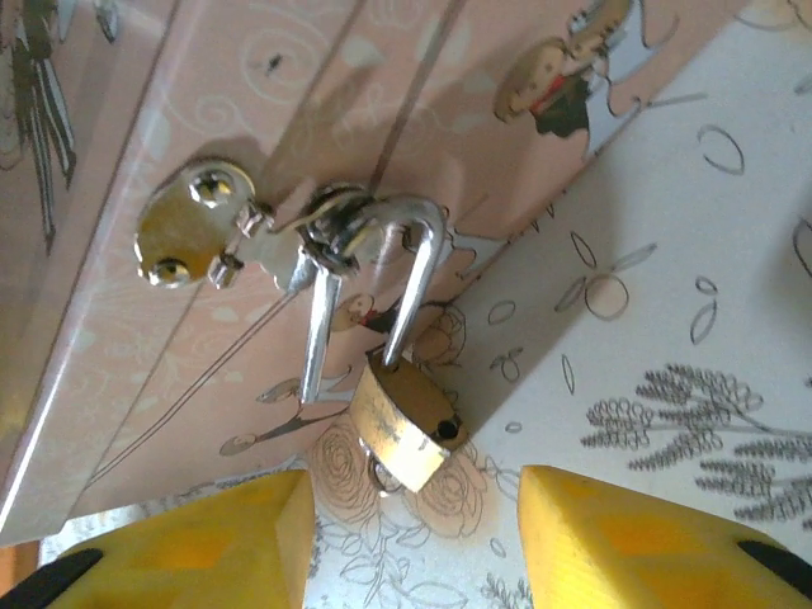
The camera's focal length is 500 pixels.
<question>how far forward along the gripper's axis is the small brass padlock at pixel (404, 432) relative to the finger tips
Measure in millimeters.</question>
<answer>23</answer>
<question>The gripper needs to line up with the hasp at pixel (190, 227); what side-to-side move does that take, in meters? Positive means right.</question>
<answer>-0.031</answer>
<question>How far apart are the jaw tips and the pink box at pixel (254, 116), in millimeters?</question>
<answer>70</answer>
